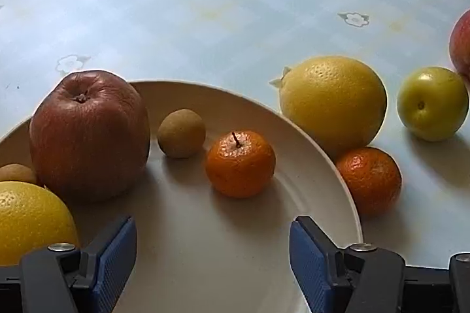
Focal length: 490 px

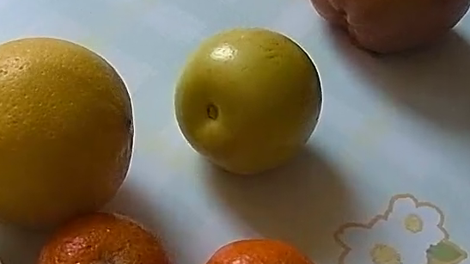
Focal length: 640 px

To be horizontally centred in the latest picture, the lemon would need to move right.
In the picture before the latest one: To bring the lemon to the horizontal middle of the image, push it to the left.
